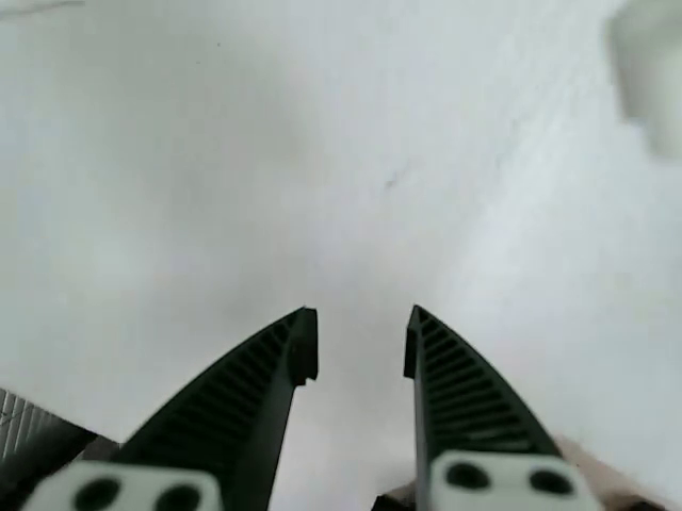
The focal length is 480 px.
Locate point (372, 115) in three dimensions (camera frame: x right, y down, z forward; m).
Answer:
(0.012, -0.052, 0.178)

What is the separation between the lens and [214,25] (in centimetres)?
18.0

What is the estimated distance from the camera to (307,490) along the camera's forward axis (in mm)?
218

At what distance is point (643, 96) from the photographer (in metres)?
0.163

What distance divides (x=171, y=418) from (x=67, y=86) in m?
0.164

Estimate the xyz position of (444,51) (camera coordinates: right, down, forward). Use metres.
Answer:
(0.037, -0.072, 0.170)

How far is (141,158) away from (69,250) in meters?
0.055

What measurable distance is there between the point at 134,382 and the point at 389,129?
159mm

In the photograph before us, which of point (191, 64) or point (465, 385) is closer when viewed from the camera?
point (465, 385)

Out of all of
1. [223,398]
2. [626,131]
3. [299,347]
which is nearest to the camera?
[223,398]

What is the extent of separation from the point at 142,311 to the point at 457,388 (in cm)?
15.9

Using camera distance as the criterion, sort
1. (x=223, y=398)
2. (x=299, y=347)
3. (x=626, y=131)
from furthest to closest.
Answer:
(x=626, y=131) → (x=299, y=347) → (x=223, y=398)

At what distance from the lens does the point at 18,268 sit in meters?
0.217

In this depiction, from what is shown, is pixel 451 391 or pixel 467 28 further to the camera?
pixel 467 28

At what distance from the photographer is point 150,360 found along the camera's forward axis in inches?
8.52

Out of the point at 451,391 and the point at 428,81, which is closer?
the point at 451,391

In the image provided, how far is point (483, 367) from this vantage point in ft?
0.339

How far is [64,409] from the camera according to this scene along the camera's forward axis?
23.0cm

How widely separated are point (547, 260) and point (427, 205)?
1.92 inches

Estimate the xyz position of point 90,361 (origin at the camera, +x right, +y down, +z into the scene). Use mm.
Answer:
(-115, 48, 222)

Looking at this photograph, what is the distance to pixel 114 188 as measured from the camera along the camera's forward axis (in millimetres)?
201

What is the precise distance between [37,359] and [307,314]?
16.9 centimetres

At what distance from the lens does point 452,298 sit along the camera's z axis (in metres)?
0.189
